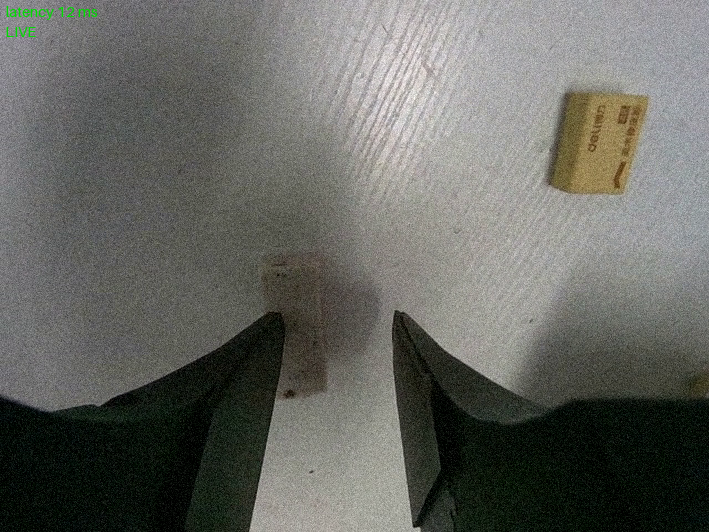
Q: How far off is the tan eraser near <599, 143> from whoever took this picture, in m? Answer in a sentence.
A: Along the camera's viewing axis, the tan eraser near <599, 143> is 0.14 meters out.
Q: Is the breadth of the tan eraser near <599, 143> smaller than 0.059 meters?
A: Yes.
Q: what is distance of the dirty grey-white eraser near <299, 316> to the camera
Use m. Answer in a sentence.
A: From the viewpoint of this photo, the dirty grey-white eraser near <299, 316> is 0.15 meters away.
